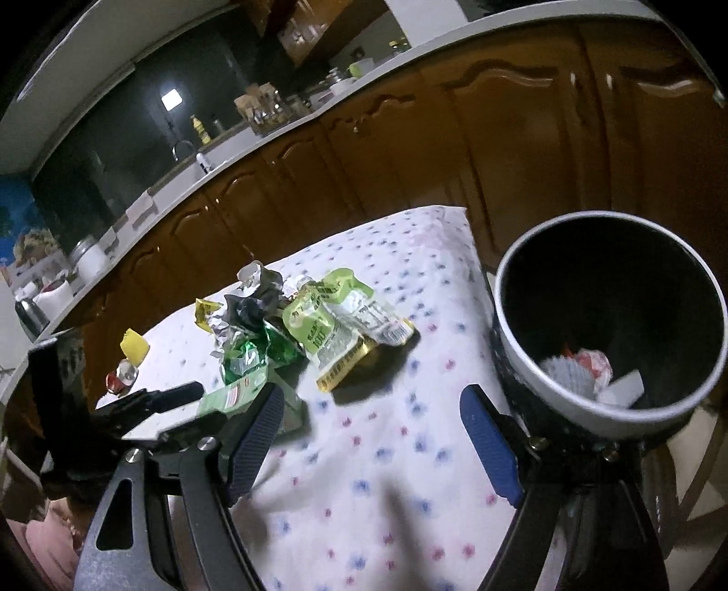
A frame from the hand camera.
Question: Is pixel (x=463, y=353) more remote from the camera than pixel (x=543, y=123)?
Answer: No

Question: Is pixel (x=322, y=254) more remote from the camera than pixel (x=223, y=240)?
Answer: No

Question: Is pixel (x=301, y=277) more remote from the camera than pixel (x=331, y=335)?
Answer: Yes

